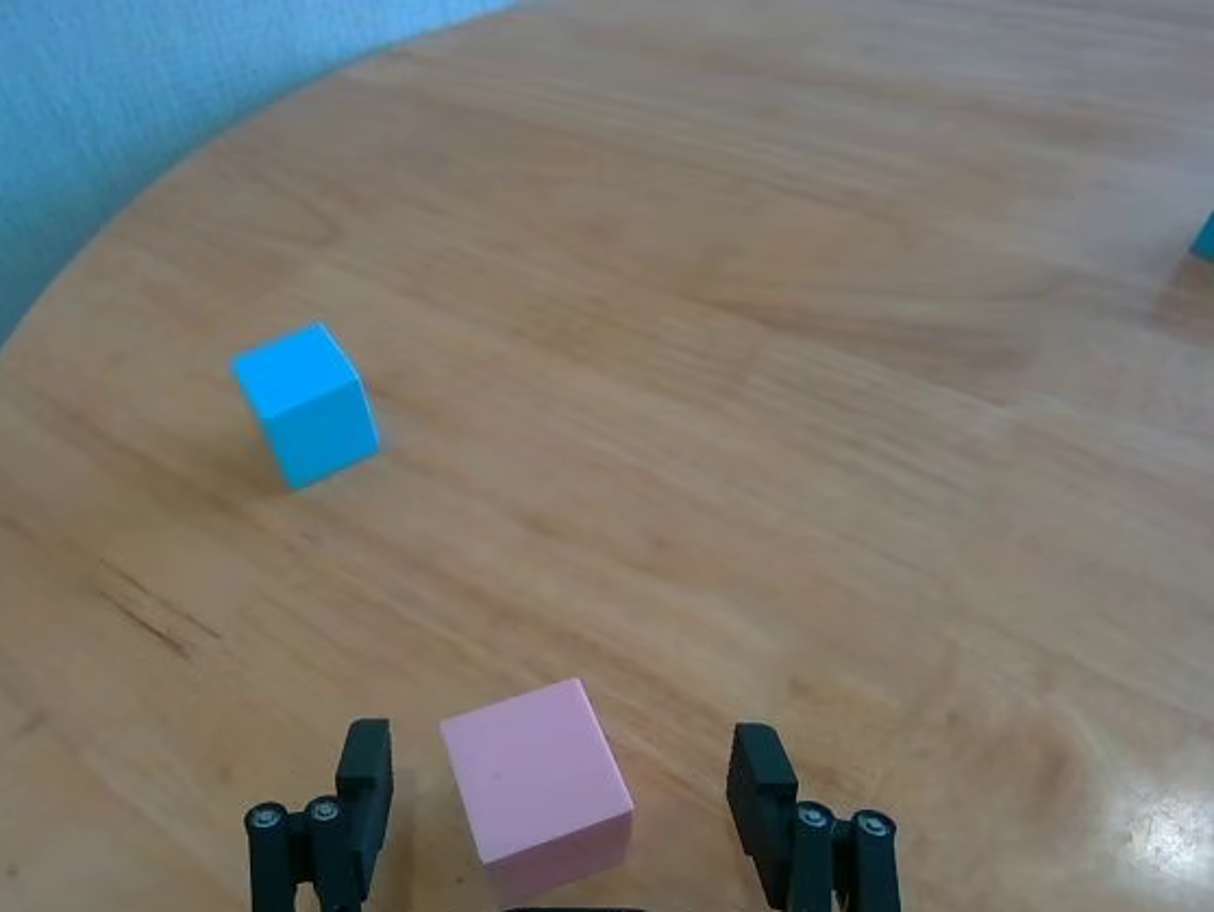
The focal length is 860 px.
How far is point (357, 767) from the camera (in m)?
0.161
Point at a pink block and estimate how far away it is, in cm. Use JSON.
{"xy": [549, 806], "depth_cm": 15.9}
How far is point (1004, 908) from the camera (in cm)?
16.8
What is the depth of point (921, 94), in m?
0.361
